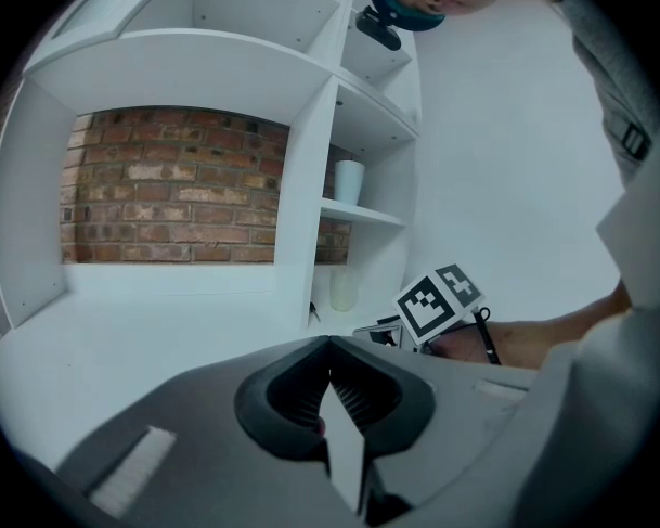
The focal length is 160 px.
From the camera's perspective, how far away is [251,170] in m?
0.446

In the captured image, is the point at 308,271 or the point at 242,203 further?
the point at 242,203

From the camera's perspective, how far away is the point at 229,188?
0.427 m

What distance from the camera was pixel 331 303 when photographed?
41.2 centimetres

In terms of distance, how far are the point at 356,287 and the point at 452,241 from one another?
49.9 centimetres

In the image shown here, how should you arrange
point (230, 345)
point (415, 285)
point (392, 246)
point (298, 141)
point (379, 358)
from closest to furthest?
1. point (379, 358)
2. point (415, 285)
3. point (230, 345)
4. point (298, 141)
5. point (392, 246)

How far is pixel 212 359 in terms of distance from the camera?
8.01 inches

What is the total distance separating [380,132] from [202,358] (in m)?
0.621

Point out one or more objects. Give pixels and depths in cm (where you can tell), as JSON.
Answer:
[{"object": "brick wall", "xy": [171, 190]}, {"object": "white cup", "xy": [349, 183], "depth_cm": 37.6}]

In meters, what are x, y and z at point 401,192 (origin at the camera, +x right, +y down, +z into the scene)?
(0.197, -0.197, 0.406)

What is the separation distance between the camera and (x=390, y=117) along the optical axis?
0.287 m

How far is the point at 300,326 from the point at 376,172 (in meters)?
0.492

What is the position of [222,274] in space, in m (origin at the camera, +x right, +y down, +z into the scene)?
(-0.296, 0.031, 0.407)

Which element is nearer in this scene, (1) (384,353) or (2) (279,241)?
(1) (384,353)

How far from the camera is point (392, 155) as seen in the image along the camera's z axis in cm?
41.2

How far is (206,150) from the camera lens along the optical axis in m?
0.355

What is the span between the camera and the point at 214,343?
0.778 ft

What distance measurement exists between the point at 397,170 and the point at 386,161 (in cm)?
5.9
